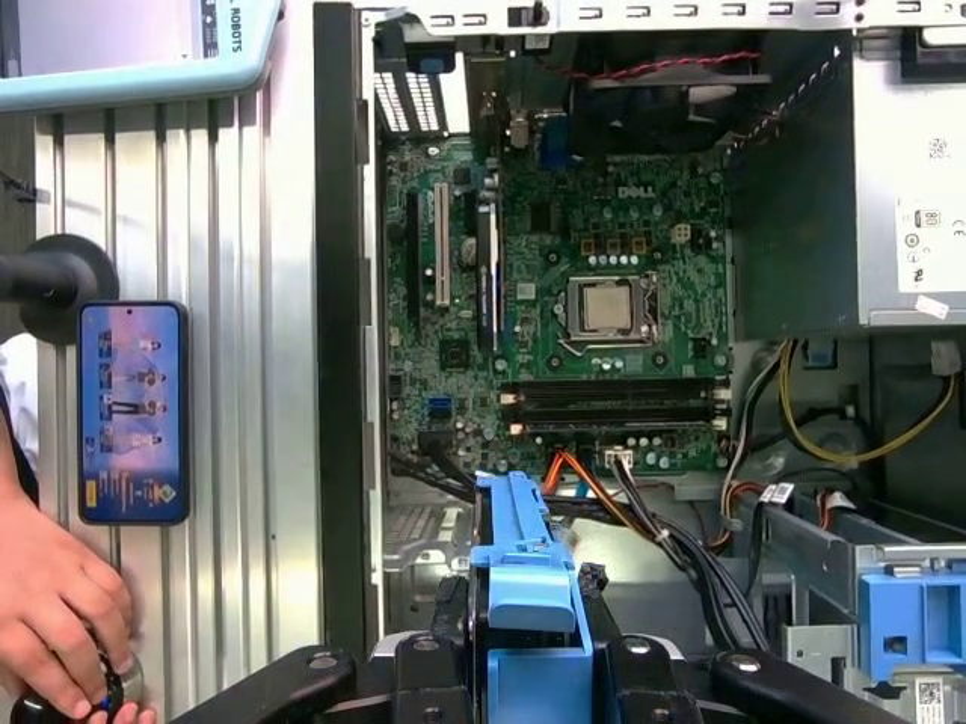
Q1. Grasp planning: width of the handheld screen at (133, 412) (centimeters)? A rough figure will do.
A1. 8 cm

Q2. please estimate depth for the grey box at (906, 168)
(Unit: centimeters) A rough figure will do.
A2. 28 cm

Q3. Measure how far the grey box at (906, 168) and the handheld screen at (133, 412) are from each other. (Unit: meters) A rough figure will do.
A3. 0.50 m

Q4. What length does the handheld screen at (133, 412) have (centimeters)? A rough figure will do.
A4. 16 cm

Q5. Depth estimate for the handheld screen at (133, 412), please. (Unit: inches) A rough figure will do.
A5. 17 in

